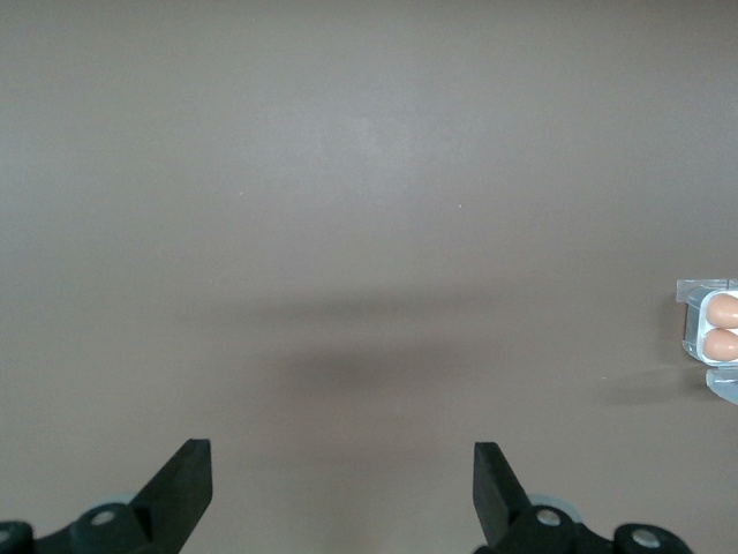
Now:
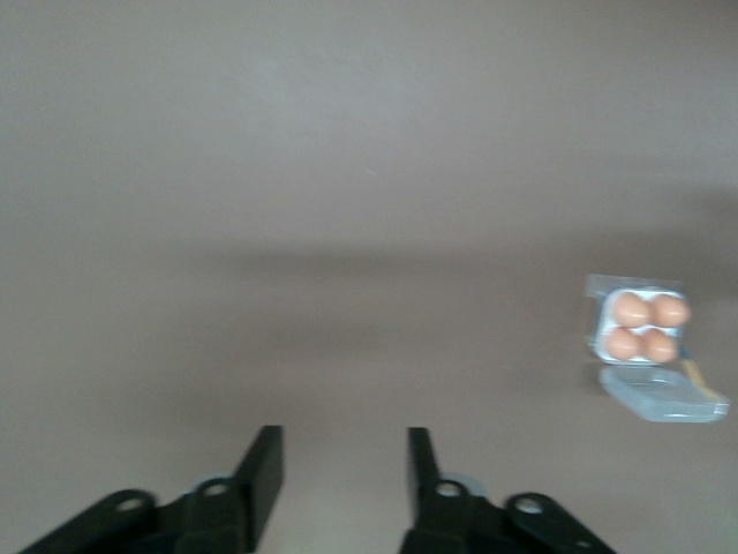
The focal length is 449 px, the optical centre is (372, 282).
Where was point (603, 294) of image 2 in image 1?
[696, 298]
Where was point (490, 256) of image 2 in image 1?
[578, 272]
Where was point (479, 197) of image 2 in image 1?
[562, 218]
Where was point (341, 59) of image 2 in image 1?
[428, 109]
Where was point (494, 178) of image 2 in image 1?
[575, 198]
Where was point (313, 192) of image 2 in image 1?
[409, 227]
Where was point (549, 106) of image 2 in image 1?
[621, 128]
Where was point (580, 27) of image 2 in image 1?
[642, 54]
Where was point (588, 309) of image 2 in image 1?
[681, 314]
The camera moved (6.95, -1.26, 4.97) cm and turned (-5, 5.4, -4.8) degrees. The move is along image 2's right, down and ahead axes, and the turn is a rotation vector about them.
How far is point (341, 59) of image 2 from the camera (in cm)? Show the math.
In image 1: (428, 109)
Lens distortion: small
Without the rotation = (428, 109) rotated by (5, -5.4, 4.8) degrees = (403, 68)
Parallax in x = 403 - 341 = 62 px
Pixels from centre = 403 - 372 = 31 px
Depth = (focal length * move right - pixels from centre * move ahead) / parallax = (449 * 6.95 - 31 * 4.97) / 62 = (3120.55 - 154.07) / 62 = 2966.48 / 62 = 47.8 cm
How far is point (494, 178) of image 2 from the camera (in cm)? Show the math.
In image 1: (575, 198)
Lens distortion: small
Without the rotation = (575, 198) rotated by (5, -5.4, 4.8) degrees = (537, 176)
Parallax in x = 537 - 494 = 43 px
Pixels from centre = 537 - 372 = 165 px
Depth = (focal length * move right - pixels from centre * move ahead) / parallax = (449 * 6.95 - 165 * 4.97) / 43 = (3120.55 - 820.05) / 43 = 2300.5 / 43 = 53.5 cm
